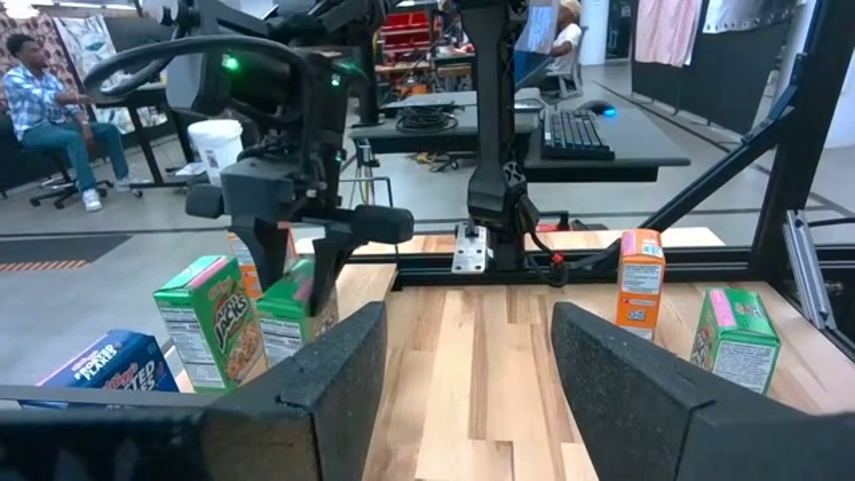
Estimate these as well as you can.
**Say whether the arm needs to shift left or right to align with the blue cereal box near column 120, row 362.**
I'd say left.

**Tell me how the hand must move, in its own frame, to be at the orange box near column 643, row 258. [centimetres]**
Go 21.3 centimetres right, 11.4 centimetres down and 32.8 centimetres forward.

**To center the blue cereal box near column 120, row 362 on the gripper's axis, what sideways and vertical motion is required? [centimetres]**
Go 23.2 centimetres left and 12.8 centimetres down.

